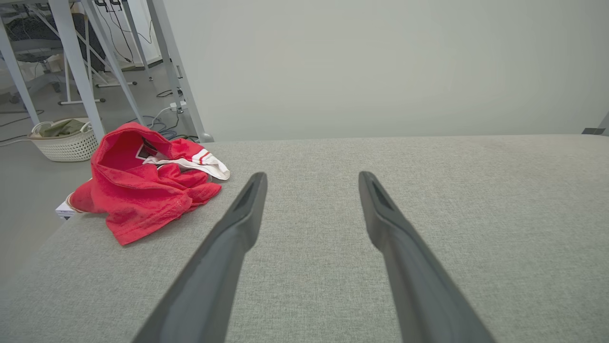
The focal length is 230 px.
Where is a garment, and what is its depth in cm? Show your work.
Pixel: (140, 188)
Edges: (98, 148), (184, 212)
Size in pixels = sqrt((184 - 98)^2 + (212 - 148)^2) = 107 px
True size: about 11.5 cm
Depth = focal length * true size / size in pixels = 230 * 11.5 / 107 = 24.7 cm
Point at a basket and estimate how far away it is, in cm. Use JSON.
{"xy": [70, 148], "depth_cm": 103.0}
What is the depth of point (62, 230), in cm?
31.1
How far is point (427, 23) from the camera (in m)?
0.50
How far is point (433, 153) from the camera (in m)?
0.39
